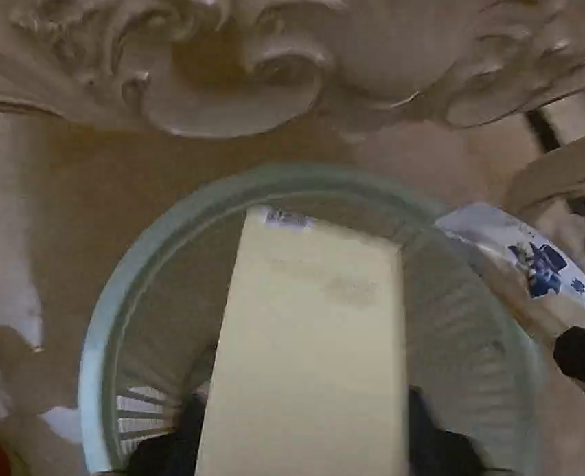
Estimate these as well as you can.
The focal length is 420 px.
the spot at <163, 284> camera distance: 0.211 m.
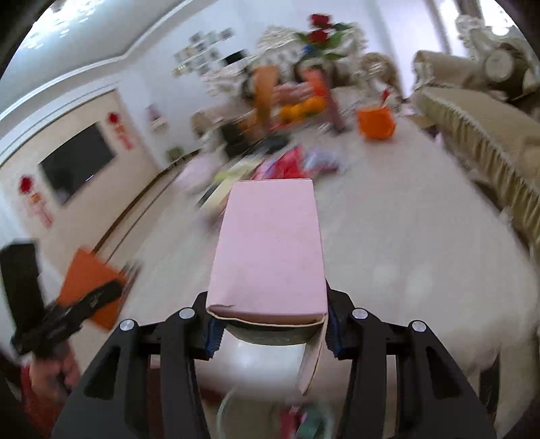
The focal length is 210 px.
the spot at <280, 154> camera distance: 0.562 m.
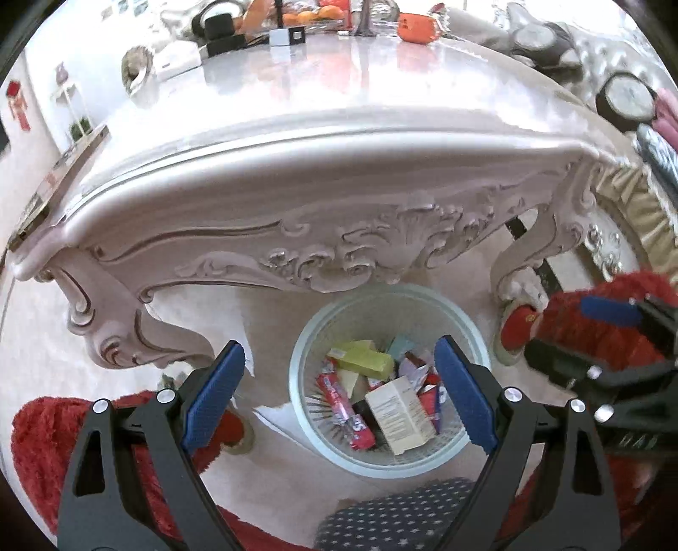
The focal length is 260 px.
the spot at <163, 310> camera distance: 0.576 m.
